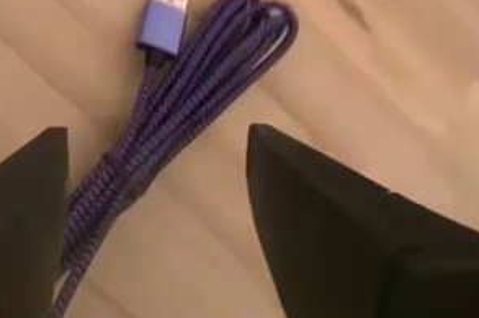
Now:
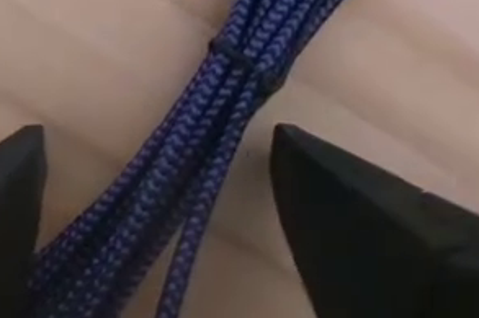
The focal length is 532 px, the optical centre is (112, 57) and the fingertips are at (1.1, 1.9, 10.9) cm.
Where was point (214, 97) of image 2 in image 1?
[100, 195]
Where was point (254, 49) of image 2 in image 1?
[131, 166]
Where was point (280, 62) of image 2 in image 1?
[146, 178]
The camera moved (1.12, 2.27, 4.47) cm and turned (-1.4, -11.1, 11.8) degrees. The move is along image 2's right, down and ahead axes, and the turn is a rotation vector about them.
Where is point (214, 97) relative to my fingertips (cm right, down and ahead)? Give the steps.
In image 1: (100, 195)
Lens distortion: small
Without the rotation = (100, 195) rotated by (1.4, 11.1, -11.8) degrees = (231, 173)
Shift in y = 173 - 97 = 76 px
Pixels from centre = 173 - 57 = 116 px
Depth = (focal length * move down - pixels from centre * move ahead) / shift = (532 * 2.27 - 116 * 4.47) / 76 = (1207.64 - 518.52) / 76 = 689.12 / 76 = 9.1 cm
Right of the camera = (x - centre x) * depth / focal length = (214 - 112) * 9.1 / 532 = 1.7 cm
Down from the camera = (y - centre y) * depth / focal length = (97 - 57) * 9.1 / 532 = 0.7 cm
From the fingertips = (right, down, depth) - fingertips = (1.7, 0.7, 9.1) - (1.1, 1.9, 10.9) = (0.6, -1.2, -1.8) cm
Between the fingers? maybe
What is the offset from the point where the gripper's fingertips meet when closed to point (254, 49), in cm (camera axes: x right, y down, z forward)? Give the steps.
In image 1: (131, 166)
Lens distortion: small
Without the rotation = (131, 166) rotated by (1.4, 11.1, -11.8) degrees = (257, 139)
Shift in y = 139 - 49 = 90 px
Pixels from centre = 139 - 57 = 82 px
Depth = (focal length * move down - pixels from centre * move ahead) / shift = (532 * 2.27 - 82 * 4.47) / 90 = (1207.64 - 366.54) / 90 = 841.1 / 90 = 9.3 cm
Right of the camera = (x - centre x) * depth / focal length = (254 - 112) * 9.3 / 532 = 2.5 cm
Down from the camera = (y - centre y) * depth / focal length = (49 - 57) * 9.3 / 532 = -0.1 cm
From the fingertips = (right, down, depth) - fingertips = (2.5, -0.1, 9.3) - (1.1, 1.9, 10.9) = (1.4, -2.0, -1.6) cm
Between the fingers? no
